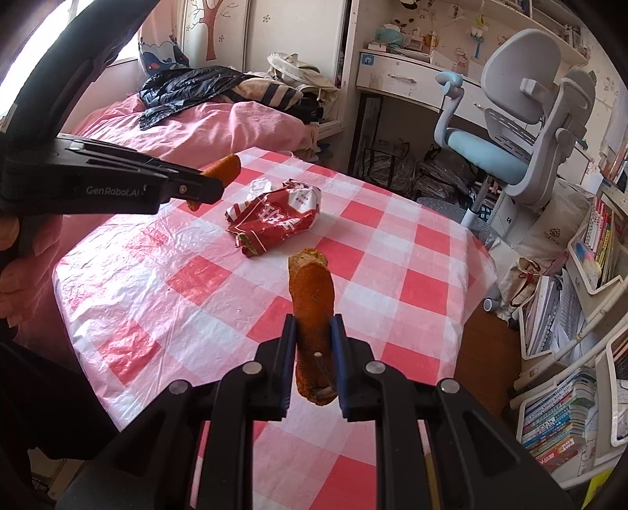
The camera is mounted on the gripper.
Estimate the distance between the camera and the spot at (454, 205).
=> Around 97.8 centimeters.
Now determine: the crumpled red snack bag at (274, 220) or the spot at (258, 184), which is farther from the camera?
=> The spot at (258, 184).
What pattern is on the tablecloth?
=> Pink, red and white checks
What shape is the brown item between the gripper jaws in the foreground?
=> It is long and roughly cylindrical, like a sausage.
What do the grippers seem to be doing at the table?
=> They seem to be picking up or handling sausage-like items on the table.
The spot at (213, 352) and the spot at (218, 423): which one is nearer to the camera?
=> The spot at (218, 423).
If I'm looking through this camera, how far away is the black jacket at (185, 87)?
=> Around 62.2 centimeters.
